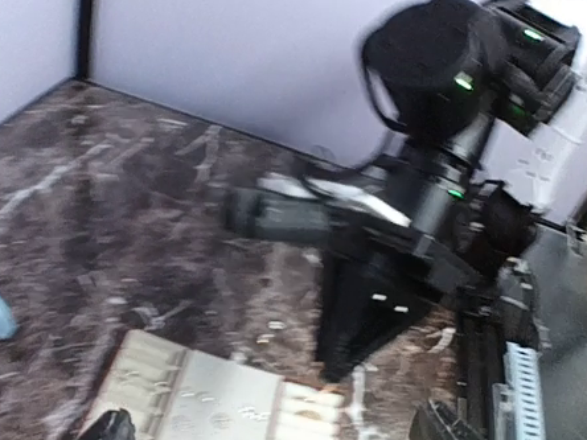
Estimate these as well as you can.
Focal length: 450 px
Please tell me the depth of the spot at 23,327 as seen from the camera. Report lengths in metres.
0.38 m.
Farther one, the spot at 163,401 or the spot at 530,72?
The spot at 163,401.
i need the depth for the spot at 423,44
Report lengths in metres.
0.21 m.
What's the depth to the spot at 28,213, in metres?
0.49 m.
